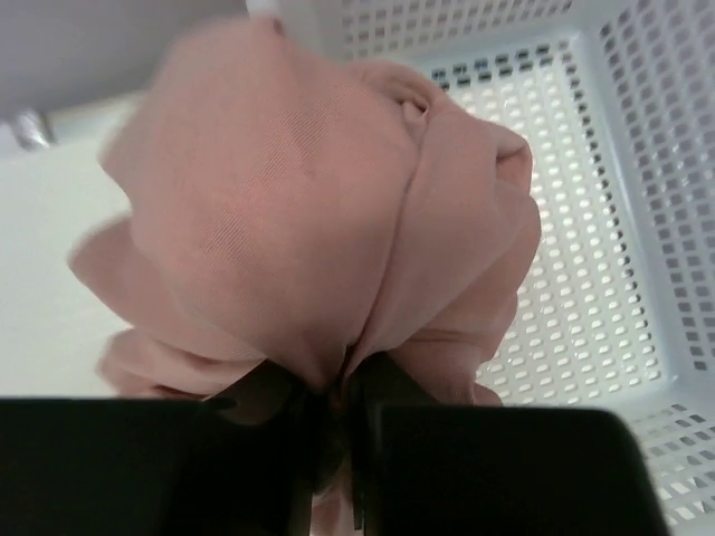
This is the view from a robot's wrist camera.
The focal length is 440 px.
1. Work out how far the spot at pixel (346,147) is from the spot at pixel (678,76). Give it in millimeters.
265 millimeters or so.
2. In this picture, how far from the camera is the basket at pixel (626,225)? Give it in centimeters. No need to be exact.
Roughly 32 centimeters from the viewpoint.
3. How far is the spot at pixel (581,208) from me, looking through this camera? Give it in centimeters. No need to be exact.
Depth: 31 centimeters.
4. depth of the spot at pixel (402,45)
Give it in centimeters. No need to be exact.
Roughly 29 centimeters from the viewpoint.
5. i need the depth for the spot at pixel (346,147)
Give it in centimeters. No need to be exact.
12 centimeters or so.
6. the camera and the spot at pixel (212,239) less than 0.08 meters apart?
no
